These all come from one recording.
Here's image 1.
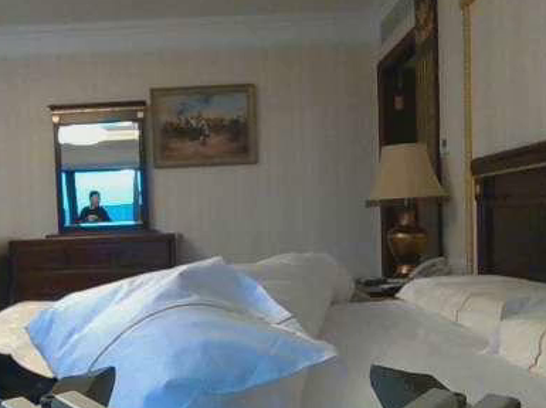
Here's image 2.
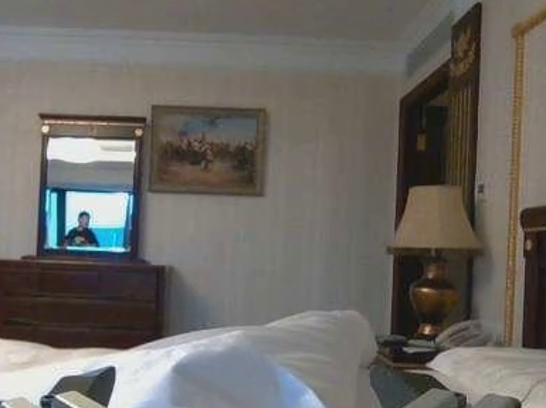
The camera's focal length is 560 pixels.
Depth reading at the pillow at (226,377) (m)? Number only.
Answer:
0.52
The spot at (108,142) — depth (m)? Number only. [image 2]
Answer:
3.79
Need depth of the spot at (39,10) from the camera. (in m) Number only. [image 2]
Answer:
3.53
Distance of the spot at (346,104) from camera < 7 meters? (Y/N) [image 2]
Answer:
Y
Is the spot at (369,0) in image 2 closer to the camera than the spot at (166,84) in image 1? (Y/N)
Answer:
Y
